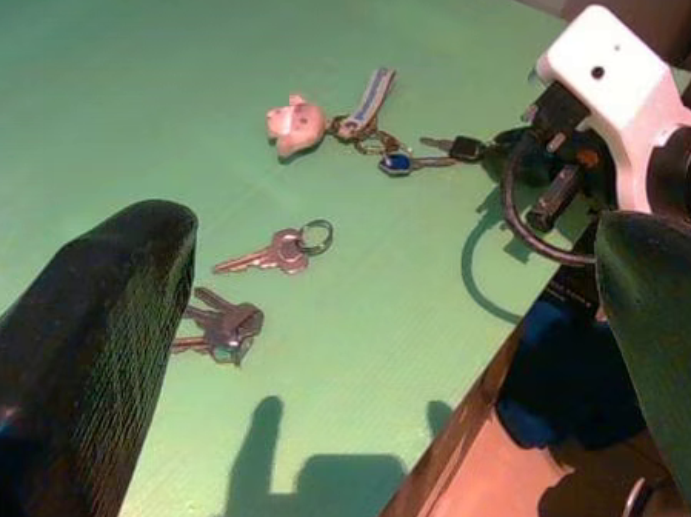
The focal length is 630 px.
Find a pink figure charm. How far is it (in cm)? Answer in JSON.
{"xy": [299, 125], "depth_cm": 38.8}
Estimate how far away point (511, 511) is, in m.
0.754
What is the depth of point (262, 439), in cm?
28.5
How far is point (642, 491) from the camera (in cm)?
47.5
